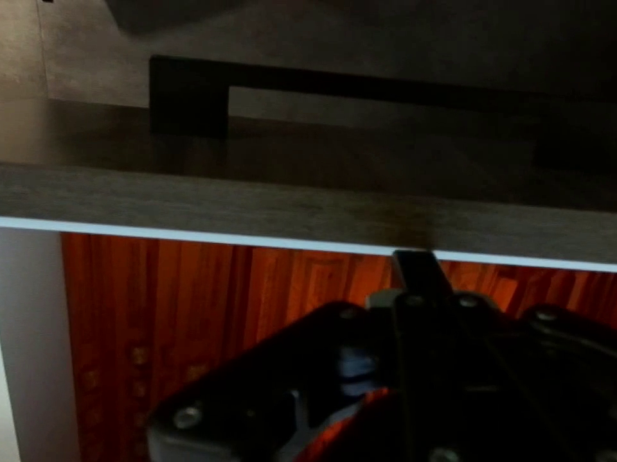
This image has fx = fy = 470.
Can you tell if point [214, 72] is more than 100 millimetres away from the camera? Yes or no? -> yes
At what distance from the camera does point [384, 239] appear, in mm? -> approx. 157 millimetres
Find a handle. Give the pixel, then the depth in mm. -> [330, 84], 210 millimetres
